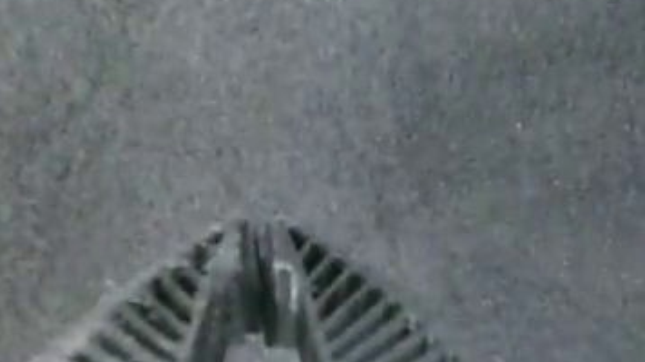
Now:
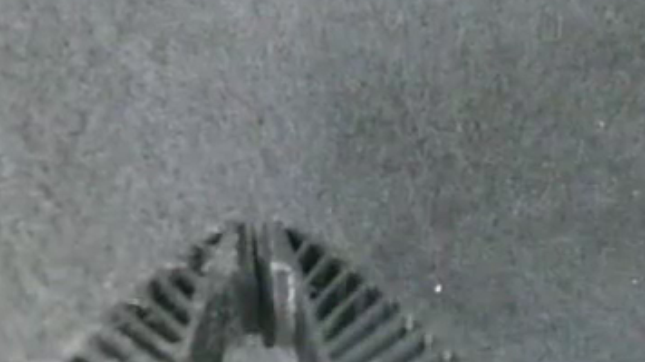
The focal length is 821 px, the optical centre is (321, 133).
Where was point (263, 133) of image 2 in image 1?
[224, 163]
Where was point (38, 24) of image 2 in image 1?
[23, 87]
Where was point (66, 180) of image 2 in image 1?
[56, 220]
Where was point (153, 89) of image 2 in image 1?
[125, 133]
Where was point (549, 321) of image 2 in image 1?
[493, 306]
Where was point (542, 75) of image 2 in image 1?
[461, 87]
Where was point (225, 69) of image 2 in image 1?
[185, 110]
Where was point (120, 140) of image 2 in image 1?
[100, 180]
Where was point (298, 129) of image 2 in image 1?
[253, 155]
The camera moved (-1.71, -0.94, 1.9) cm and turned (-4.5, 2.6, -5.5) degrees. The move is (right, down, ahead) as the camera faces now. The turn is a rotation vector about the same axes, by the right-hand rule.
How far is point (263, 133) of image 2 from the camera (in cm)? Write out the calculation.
Same point in image 1: (224, 163)
Lens distortion: small
Without the rotation = (224, 163) rotated by (4.5, -2.6, 5.5) degrees = (187, 87)
Parallax in x = 187 - 263 = -76 px
Pixels from centre = 187 - 321 = -134 px
Depth = (focal length * move right - pixels from centre * move ahead) / parallax = (821 * (-1.71) - (-134) * 1.9) / (-76) = (-1403.91 - (-254.6)) / (-76) = -1149.31 / (-76) = 15.1 cm
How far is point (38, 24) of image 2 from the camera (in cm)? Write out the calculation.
Same point in image 1: (23, 87)
Lens distortion: small
Without the rotation = (23, 87) rotated by (4.5, -2.6, 5.5) degrees = (-14, -10)
Parallax in x = -14 - 38 = -52 px
Pixels from centre = -14 - 321 = -335 px
Depth = (focal length * move right - pixels from centre * move ahead) / parallax = (821 * (-1.71) - (-335) * 1.9) / (-52) = (-1403.91 - (-636.5)) / (-52) = -767.41 / (-52) = 14.8 cm
